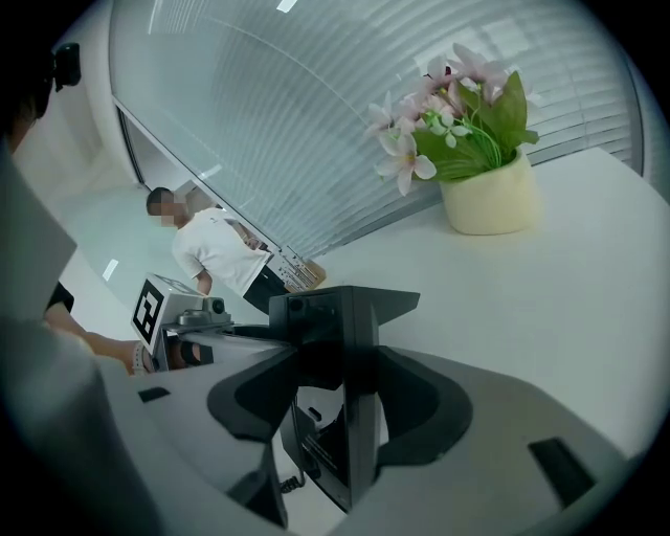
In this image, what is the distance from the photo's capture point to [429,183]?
266 mm

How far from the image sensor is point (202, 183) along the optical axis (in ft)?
1.593

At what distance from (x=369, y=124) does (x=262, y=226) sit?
52.2 centimetres

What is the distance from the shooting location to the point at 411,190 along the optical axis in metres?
0.292

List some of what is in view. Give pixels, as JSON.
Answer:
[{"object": "springy coiled cord", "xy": [293, 484]}]

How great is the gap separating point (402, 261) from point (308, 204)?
30.6cm

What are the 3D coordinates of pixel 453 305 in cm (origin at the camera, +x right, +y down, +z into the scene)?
(14.0, 4.5, 16.2)

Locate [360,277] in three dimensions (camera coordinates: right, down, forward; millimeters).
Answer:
(51, 22, 335)

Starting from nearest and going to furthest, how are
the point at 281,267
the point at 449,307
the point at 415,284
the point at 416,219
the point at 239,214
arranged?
1. the point at 449,307
2. the point at 415,284
3. the point at 416,219
4. the point at 281,267
5. the point at 239,214

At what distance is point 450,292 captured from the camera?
0.174 meters

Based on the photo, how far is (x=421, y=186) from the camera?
278 millimetres

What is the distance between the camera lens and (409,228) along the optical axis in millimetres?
315

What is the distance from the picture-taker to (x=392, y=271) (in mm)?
280

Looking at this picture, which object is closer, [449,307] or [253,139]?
[449,307]

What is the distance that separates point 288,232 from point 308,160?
0.291 metres

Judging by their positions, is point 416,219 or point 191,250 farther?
point 191,250

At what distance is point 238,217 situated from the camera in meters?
0.575

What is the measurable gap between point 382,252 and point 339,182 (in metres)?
0.192
